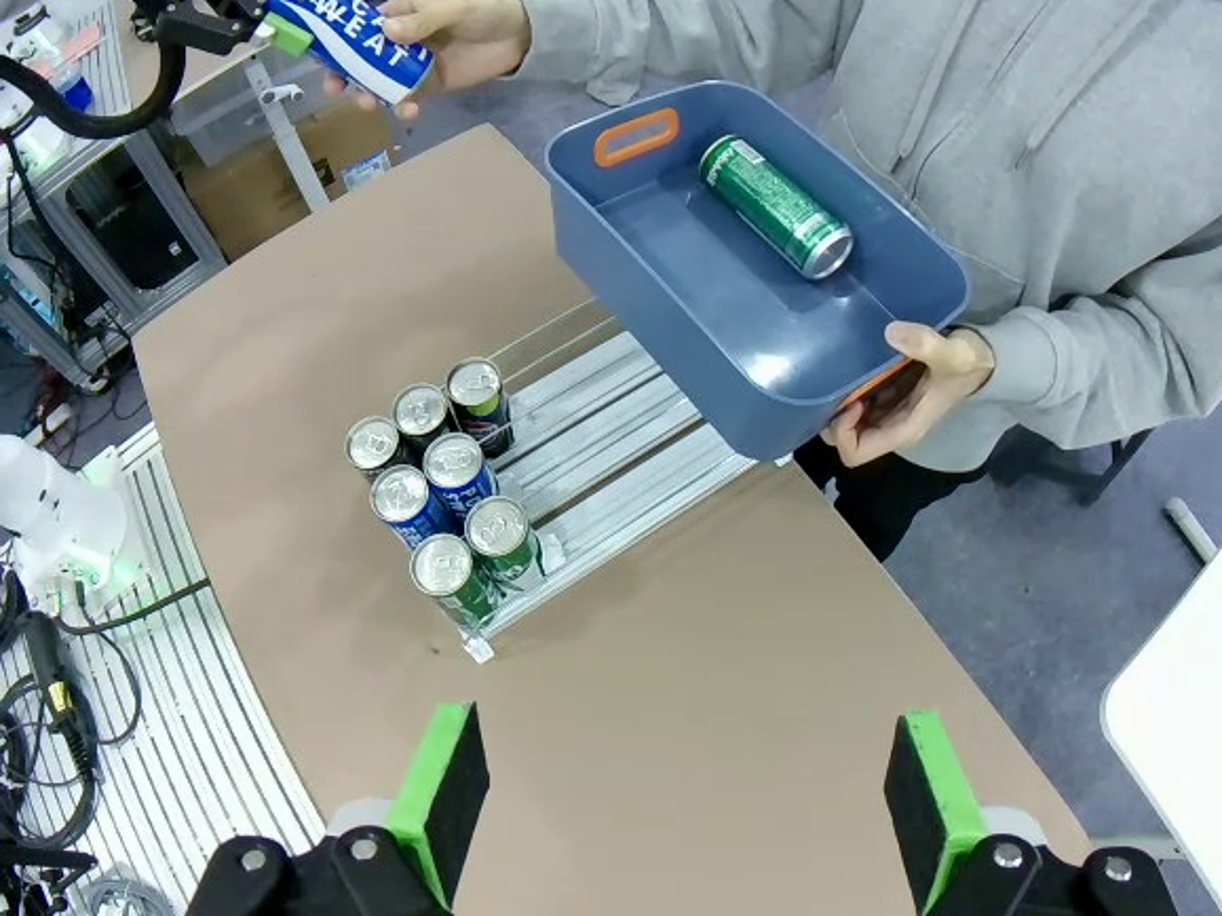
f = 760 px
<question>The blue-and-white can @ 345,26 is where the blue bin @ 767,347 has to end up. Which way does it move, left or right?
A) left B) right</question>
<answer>A</answer>
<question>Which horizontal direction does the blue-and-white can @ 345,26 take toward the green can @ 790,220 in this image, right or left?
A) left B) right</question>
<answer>B</answer>
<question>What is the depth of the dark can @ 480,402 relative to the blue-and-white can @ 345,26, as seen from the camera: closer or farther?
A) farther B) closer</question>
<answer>A</answer>
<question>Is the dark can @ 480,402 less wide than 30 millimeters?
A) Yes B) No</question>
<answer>B</answer>
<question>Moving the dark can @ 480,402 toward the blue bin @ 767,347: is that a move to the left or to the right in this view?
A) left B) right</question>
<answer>B</answer>
